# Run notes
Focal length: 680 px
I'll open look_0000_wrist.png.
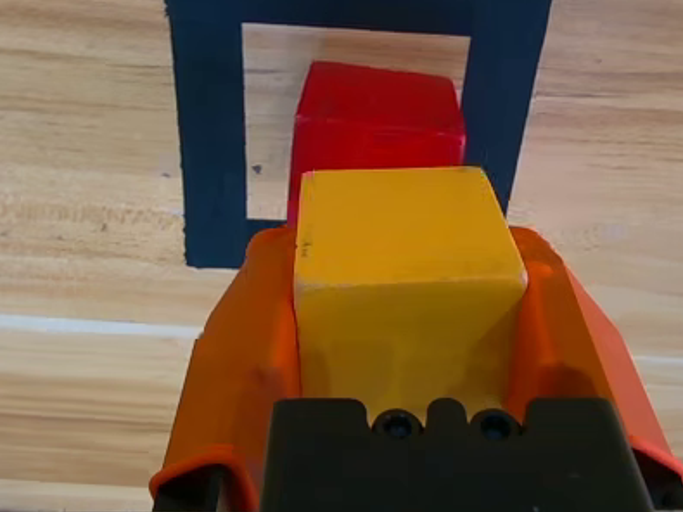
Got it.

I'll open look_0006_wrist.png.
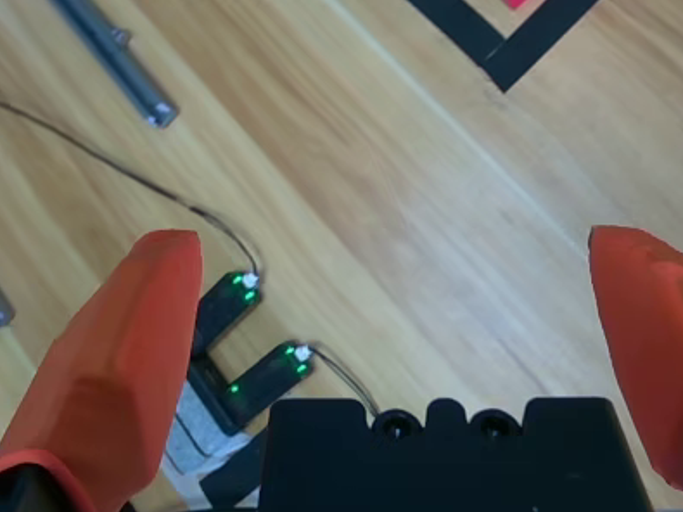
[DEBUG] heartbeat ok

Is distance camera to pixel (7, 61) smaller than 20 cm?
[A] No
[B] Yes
A
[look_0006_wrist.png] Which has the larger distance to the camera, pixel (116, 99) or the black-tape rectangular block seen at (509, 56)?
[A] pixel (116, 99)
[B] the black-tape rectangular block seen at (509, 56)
A
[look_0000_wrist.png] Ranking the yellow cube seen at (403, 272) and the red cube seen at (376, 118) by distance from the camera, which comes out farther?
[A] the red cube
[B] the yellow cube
A
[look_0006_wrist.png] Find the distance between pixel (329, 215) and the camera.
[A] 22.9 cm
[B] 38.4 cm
B
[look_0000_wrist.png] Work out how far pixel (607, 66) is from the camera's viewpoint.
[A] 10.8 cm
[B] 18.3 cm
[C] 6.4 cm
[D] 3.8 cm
B
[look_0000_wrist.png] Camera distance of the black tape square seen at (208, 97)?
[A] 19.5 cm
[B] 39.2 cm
A
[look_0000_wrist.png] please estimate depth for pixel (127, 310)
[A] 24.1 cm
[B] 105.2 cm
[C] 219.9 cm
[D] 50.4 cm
A
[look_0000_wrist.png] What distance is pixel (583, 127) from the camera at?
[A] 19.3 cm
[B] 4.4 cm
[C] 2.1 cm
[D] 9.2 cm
A
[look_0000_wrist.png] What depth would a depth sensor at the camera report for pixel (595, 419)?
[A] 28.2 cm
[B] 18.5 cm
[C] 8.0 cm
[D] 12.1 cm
C
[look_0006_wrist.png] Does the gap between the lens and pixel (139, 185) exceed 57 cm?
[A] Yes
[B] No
B
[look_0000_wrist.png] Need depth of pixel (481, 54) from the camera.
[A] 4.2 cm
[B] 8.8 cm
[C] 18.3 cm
C
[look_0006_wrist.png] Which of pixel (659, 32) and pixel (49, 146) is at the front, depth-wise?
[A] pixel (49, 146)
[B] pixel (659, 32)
B
